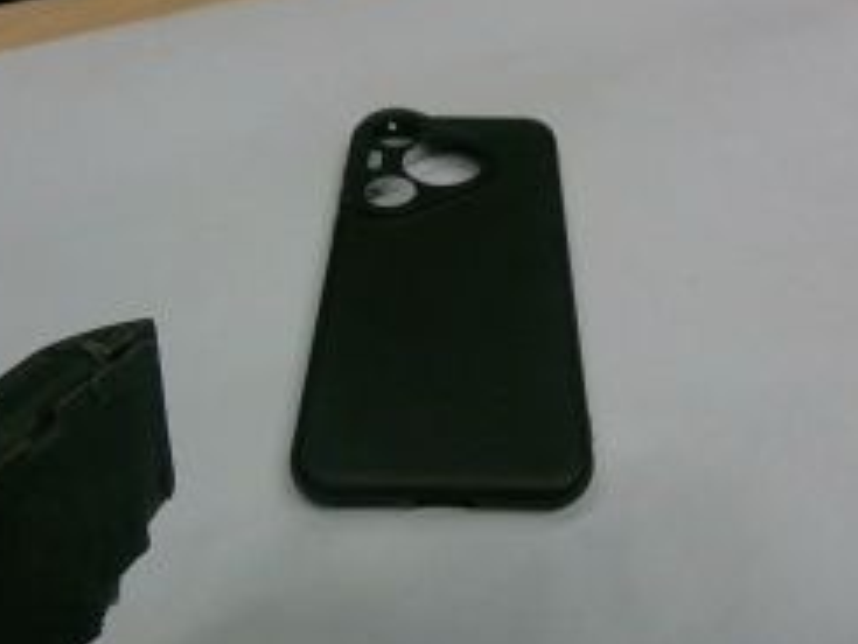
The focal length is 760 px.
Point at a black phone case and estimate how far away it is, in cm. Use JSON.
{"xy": [453, 313], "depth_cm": 22.7}
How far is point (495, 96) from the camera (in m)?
0.32
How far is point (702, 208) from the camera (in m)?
0.28
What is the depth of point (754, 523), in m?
0.19
